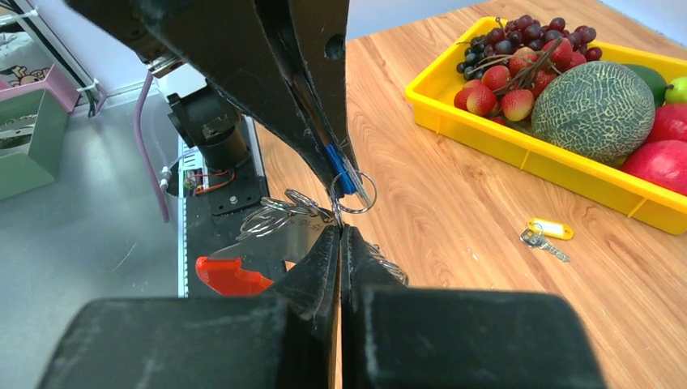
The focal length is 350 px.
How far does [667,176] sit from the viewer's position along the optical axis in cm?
35.1

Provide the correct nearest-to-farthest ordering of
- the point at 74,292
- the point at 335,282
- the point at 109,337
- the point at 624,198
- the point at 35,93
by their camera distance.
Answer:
the point at 109,337, the point at 335,282, the point at 624,198, the point at 74,292, the point at 35,93

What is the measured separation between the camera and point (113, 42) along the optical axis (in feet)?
2.091

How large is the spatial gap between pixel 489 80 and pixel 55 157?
0.705 metres

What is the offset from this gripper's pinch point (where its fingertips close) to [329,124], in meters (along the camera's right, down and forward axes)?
(0.002, -0.043, -0.020)

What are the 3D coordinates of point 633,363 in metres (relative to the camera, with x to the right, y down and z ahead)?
(0.268, 0.156, 0.314)

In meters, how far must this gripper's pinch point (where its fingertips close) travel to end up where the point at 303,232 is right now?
0.010

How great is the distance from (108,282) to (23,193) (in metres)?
0.275

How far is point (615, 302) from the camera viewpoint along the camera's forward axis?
1.137ft

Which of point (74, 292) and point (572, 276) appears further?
point (74, 292)

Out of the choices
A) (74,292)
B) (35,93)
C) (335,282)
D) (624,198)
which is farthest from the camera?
(35,93)

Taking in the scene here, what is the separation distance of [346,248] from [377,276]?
0.026 meters

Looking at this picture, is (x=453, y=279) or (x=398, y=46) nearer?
(x=453, y=279)

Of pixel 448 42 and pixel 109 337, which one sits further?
pixel 448 42

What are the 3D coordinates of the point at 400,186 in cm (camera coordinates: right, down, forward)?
(8.2, -0.8, 47.1)

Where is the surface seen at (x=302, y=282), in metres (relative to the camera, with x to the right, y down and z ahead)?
(-0.009, 0.022, 0.086)

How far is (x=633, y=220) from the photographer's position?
0.397 m

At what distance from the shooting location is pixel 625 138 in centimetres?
36.6

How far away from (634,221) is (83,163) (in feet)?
2.638

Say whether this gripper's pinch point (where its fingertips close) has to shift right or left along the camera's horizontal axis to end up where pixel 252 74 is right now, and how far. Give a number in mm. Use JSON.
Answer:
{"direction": "left", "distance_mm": 18}

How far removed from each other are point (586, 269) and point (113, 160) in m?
0.693

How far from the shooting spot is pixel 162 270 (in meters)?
0.438

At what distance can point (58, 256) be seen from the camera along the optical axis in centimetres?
47.3

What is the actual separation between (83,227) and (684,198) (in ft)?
2.392

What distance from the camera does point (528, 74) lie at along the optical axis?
43.2cm

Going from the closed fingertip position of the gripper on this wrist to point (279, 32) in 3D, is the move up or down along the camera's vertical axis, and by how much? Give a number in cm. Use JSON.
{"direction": "up", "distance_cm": 6.3}

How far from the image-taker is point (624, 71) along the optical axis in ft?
1.215
